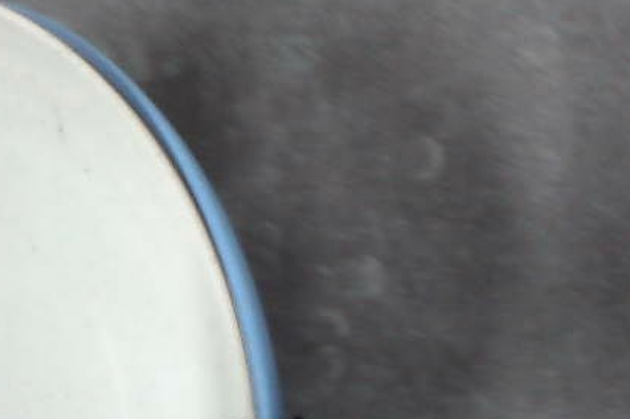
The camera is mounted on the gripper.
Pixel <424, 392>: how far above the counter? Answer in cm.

around 0.0 centimeters

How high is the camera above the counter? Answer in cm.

around 21.1 centimeters

